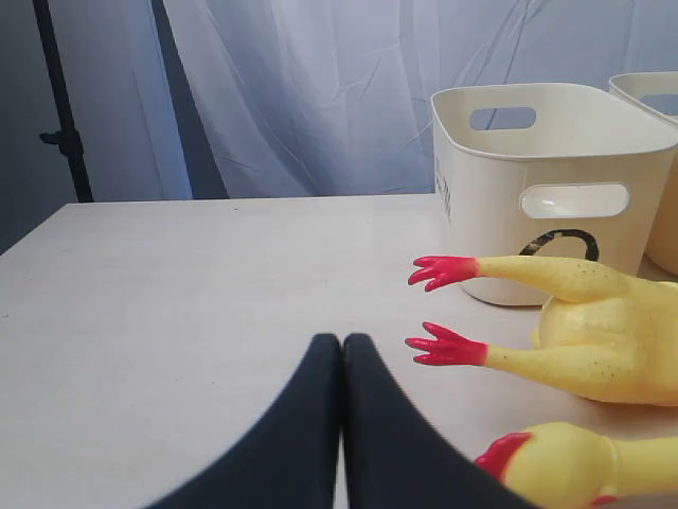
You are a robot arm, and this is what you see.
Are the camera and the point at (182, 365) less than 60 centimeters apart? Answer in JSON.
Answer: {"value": true}
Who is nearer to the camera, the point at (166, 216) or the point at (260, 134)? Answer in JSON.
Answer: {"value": "point at (166, 216)"}
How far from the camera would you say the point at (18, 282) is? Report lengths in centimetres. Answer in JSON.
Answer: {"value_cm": 55.9}
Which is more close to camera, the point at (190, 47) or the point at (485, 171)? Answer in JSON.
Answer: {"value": "point at (485, 171)"}
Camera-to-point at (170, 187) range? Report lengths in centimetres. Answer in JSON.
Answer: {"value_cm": 110.3}
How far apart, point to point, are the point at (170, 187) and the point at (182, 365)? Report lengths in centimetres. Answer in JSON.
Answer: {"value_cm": 74.2}
